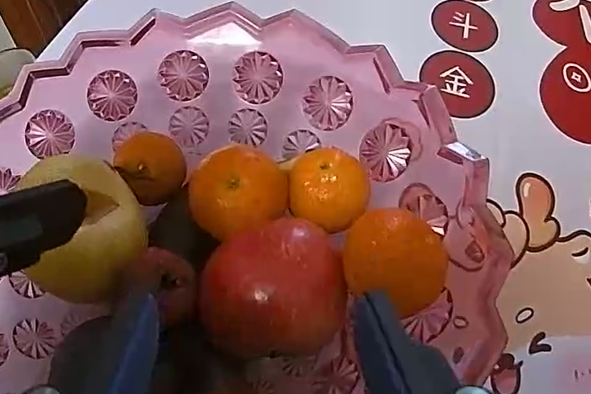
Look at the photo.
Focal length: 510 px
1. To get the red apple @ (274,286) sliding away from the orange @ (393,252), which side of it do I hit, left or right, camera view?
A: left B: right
B
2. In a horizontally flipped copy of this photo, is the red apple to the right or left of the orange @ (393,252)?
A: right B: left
A
